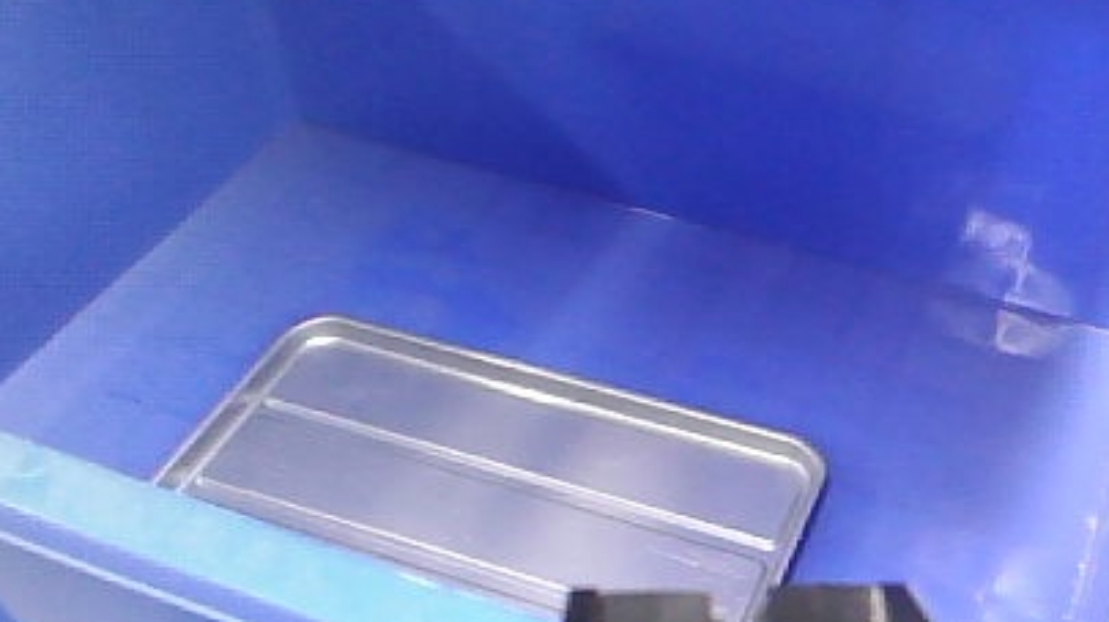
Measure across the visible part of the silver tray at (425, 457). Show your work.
True size ≈ 23.6 cm
Edge pixels: (223, 404), (792, 555)
Size in the image = √((792 − 223)² + (555 − 404)²) = 589 px
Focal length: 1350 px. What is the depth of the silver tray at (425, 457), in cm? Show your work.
Distance from the camera = focal length × true size ÷ size in the image = 1350 × 23.6 ÷ 589 = 54.1 cm
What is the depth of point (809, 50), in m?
0.526
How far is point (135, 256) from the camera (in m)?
0.606
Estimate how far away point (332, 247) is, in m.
0.615
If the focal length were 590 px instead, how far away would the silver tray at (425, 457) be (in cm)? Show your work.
Distance from the camera = focal length × true size ÷ size in the image = 590 × 23.6 ÷ 589 = 23.6 cm
